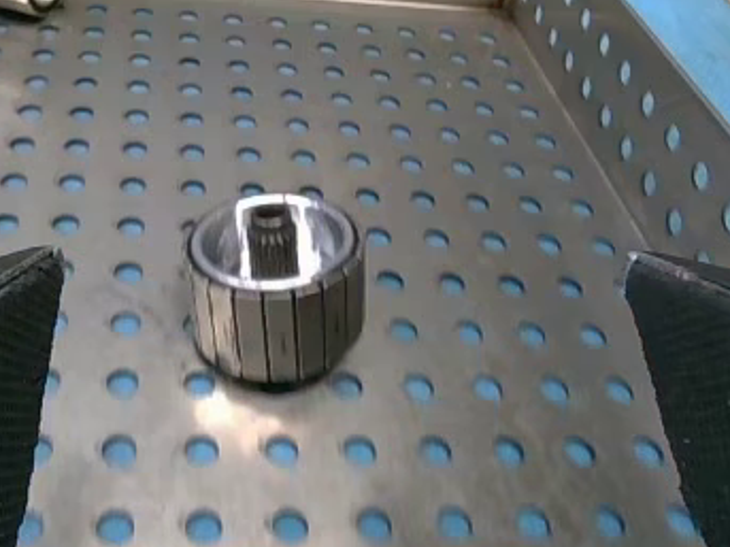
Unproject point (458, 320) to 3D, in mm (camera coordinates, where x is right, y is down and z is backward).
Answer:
(19, 10, -184)

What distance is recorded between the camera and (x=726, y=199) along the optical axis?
20.1cm

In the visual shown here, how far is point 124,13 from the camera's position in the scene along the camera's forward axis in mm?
249

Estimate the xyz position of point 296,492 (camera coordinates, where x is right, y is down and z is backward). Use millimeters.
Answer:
(-12, 37, -147)

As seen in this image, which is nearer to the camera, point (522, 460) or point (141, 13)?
point (522, 460)

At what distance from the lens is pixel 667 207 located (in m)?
0.22

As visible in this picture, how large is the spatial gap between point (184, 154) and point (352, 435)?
88 millimetres

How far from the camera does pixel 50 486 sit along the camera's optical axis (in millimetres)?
136

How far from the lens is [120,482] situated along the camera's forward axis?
0.14 meters

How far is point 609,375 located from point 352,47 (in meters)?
0.13

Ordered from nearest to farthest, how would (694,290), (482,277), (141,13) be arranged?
(694,290) → (482,277) → (141,13)

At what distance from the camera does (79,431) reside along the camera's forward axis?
144 millimetres

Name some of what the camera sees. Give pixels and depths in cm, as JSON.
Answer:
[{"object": "metal rollers", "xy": [275, 288], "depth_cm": 15.1}]

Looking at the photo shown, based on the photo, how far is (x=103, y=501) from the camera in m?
0.14

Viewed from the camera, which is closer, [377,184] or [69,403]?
[69,403]

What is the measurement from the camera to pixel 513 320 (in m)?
0.19

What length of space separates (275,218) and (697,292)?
90 millimetres
